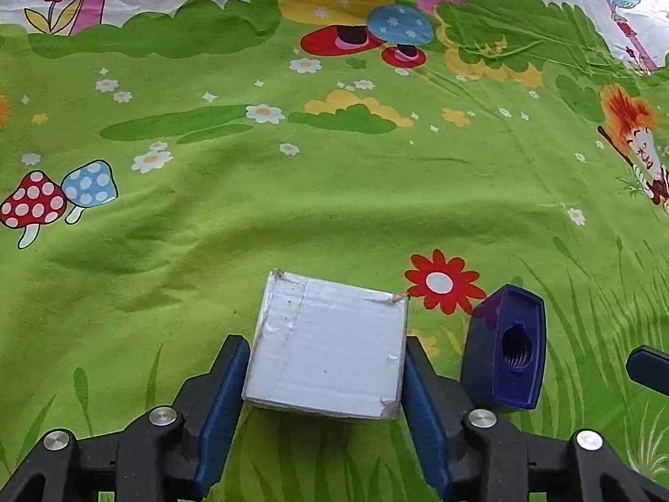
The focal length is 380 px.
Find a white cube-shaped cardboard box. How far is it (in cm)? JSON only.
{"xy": [328, 345], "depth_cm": 10.4}
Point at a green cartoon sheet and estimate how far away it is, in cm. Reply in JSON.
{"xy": [127, 85], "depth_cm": 17.6}
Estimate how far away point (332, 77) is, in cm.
21.8
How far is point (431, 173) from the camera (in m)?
0.20
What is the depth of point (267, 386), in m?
0.10
